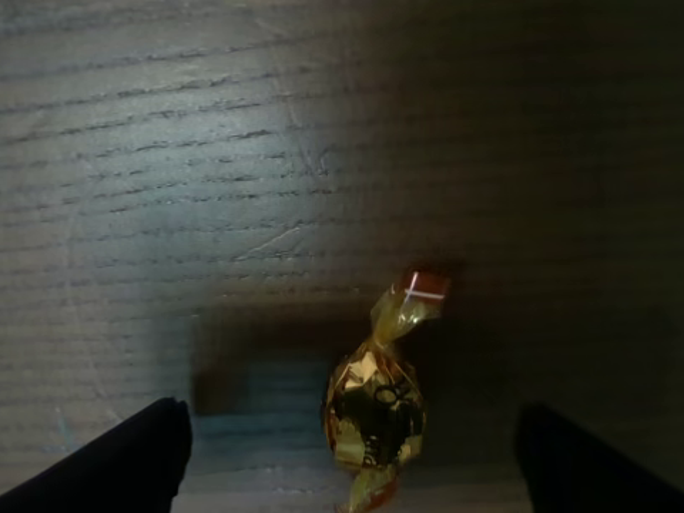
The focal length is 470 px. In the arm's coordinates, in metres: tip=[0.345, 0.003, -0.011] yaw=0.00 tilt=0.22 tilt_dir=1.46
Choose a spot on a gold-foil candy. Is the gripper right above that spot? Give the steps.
Gold-foil candy: at (372, 406)
Where the gripper would land: (359, 403)
Gap right in the image ≈ 0.002 m
Gap up in the image ≈ 0.005 m
Image right, in the arm's axes = (cos(yaw), sin(yaw)) = (cos(0.00), sin(0.00)) = (1.000, 0.000)
Image up, in the arm's axes = (-sin(yaw), cos(yaw)) = (0.000, 1.000)
Move = gap right * image right + gap up * image up = 0.002 * (1.000, 0.000) + 0.005 * (0.000, 1.000) = (0.002, 0.005) m
New position = tip + move = (0.345, 0.003) + (0.002, 0.005) = (0.347, 0.008) m
Length of the move = sqrt(0.002^2 + 0.005^2) = 0.005 m
Lined up (within 0.02 m)? 0.005 < 0.02, so yes
